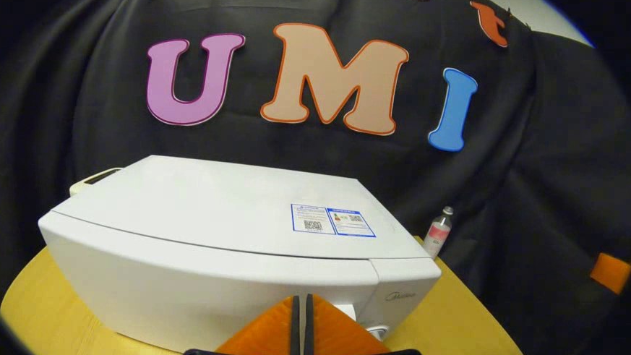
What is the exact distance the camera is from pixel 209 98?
1.699ft

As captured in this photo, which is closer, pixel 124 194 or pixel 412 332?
pixel 124 194

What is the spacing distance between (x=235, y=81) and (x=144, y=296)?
0.544 metres

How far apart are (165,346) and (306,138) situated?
1.817 ft

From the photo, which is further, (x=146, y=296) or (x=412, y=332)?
(x=412, y=332)

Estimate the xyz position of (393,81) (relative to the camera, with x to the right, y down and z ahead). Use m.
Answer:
(0.207, -0.291, 0.539)

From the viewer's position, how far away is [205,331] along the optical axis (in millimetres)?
147

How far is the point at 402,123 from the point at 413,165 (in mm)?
142

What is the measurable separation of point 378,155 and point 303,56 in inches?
13.68

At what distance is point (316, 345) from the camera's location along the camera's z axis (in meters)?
0.078

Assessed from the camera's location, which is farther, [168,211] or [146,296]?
[168,211]

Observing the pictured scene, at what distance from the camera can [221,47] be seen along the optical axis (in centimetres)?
47.3

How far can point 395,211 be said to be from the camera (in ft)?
2.196

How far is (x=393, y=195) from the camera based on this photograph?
25.71 inches

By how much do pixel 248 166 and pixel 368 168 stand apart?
0.357m

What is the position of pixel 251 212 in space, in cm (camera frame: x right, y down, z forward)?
(-6.2, 3.8, 21.4)

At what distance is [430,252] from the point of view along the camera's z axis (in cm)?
55.1

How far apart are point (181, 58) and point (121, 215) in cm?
55.8

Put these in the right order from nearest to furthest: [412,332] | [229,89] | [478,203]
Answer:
[412,332] < [229,89] < [478,203]

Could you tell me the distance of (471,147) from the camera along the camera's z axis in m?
0.626

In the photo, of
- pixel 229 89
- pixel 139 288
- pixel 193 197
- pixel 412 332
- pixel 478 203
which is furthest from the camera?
pixel 478 203

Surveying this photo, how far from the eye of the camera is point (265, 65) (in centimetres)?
50.0

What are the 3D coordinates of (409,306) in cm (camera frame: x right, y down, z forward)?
(9.4, 13.9, 17.7)
